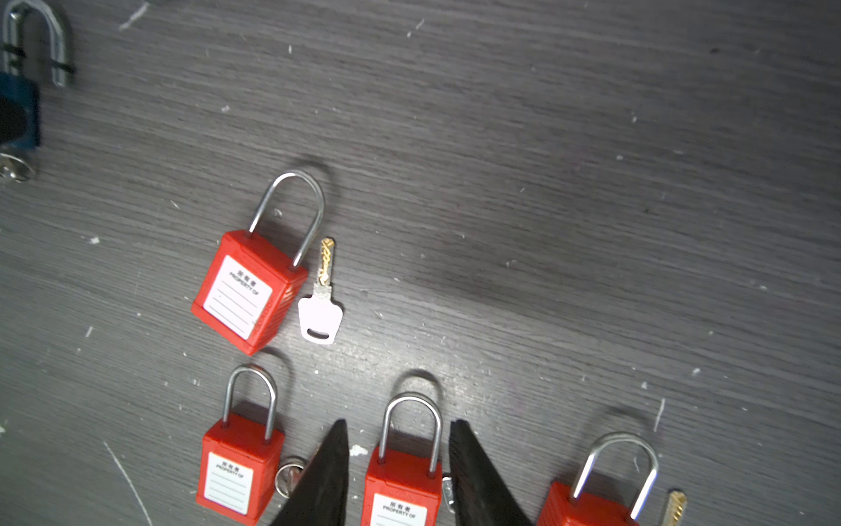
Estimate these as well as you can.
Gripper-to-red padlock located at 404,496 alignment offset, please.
0.1 inches to the right, 2.9 inches down.
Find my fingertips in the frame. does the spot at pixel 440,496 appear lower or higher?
Lower.
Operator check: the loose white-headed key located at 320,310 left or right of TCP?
Left.
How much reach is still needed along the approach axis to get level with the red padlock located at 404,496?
0.8 inches.
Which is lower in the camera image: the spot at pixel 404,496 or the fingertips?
The spot at pixel 404,496.
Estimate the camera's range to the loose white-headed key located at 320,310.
6.2 inches.
